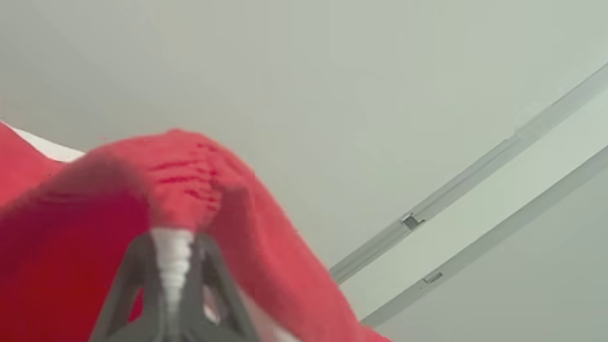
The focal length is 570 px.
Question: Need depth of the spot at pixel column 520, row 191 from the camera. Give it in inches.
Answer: ~49.1in

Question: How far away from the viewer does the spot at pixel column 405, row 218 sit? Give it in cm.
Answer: ~126.6cm

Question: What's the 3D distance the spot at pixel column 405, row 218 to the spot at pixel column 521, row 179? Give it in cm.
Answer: ~23.4cm

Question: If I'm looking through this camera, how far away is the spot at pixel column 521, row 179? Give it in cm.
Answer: ~125.5cm

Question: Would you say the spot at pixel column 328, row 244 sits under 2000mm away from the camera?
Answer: yes

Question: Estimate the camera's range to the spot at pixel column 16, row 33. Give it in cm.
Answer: ~65.1cm

